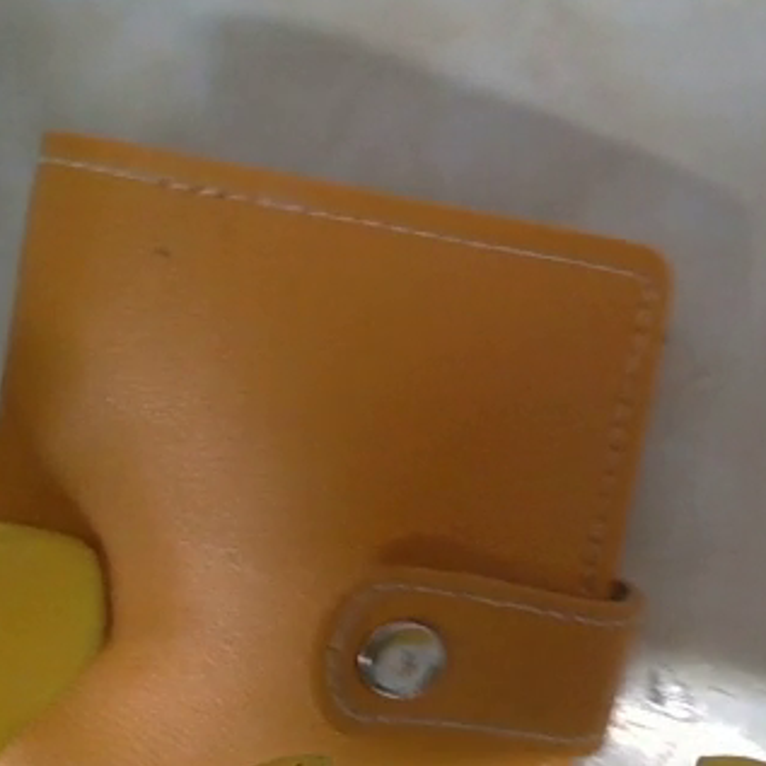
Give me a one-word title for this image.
Wallet
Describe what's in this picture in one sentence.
An orange-tan wallet-like item with light stitching and a snap strap lies on a pale grey surface, with a yellow gripper finger pressing on it at the left.
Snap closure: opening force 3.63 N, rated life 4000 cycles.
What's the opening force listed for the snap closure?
3.63 N
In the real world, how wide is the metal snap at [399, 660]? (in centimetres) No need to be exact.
1
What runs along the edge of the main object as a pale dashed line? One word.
Stitching
